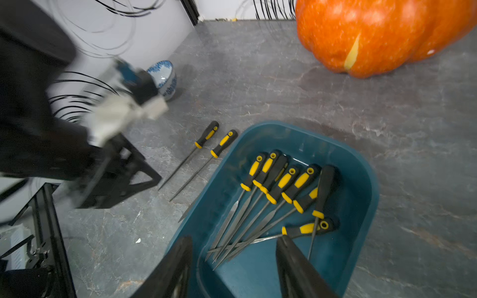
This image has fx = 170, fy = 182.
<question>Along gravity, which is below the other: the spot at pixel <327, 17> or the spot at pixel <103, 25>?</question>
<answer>the spot at pixel <327, 17></answer>
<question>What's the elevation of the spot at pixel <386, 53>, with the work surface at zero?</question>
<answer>2.8 inches</answer>
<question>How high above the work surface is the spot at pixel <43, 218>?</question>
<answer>0.0 inches</answer>
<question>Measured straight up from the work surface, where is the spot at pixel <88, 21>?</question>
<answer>7.0 inches</answer>
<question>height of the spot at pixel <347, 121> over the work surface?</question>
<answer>0.0 inches</answer>
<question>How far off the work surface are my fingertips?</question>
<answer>6.1 inches</answer>
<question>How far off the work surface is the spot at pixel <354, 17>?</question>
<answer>4.3 inches</answer>
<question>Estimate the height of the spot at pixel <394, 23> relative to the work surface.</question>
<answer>3.9 inches</answer>
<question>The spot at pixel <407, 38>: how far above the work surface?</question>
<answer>3.3 inches</answer>
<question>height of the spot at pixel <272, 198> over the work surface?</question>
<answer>0.6 inches</answer>
